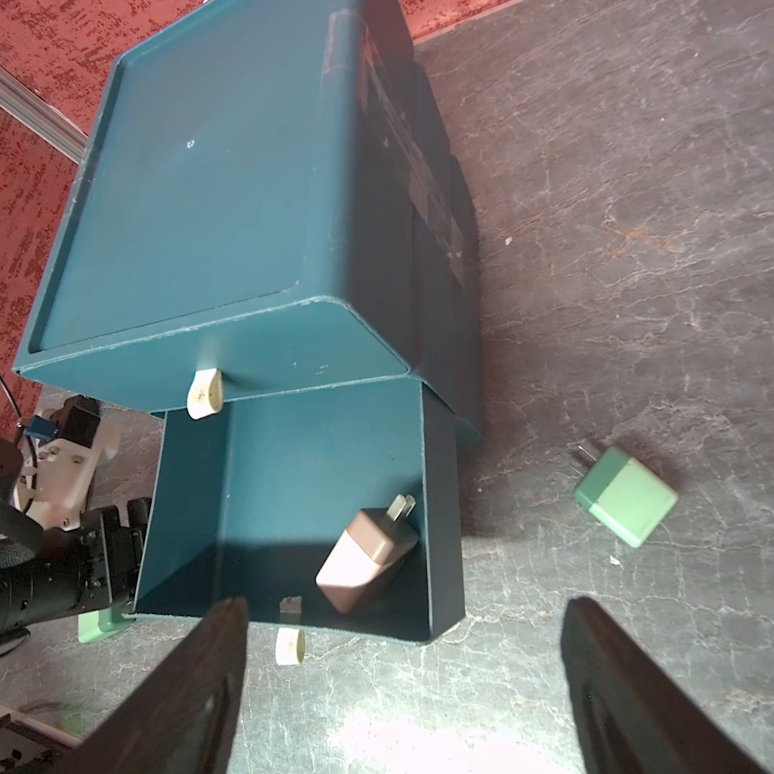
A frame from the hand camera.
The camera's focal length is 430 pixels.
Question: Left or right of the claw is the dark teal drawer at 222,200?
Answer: left

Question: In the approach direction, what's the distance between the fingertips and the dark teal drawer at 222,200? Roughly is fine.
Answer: approximately 14 centimeters

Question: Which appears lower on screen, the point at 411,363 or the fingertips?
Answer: the fingertips

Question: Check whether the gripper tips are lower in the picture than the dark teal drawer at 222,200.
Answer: yes

